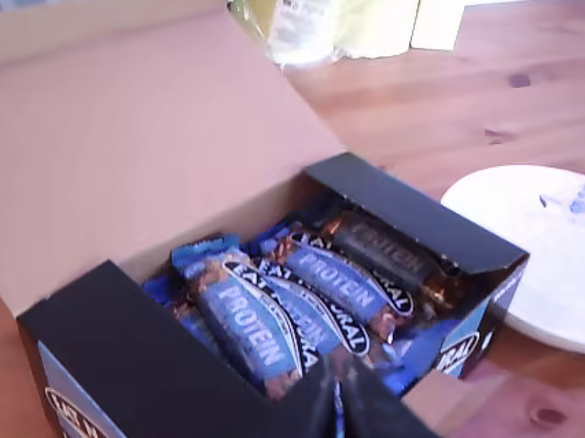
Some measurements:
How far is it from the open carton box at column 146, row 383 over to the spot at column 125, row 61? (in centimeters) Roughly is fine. roughly 21 cm
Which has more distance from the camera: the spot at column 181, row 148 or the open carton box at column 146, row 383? the spot at column 181, row 148
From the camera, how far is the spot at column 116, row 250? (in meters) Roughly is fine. roughly 0.32 m
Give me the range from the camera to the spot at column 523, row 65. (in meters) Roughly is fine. roughly 0.76 m
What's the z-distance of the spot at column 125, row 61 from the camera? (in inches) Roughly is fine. roughly 15 in
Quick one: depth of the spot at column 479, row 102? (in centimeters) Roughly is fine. roughly 68 cm
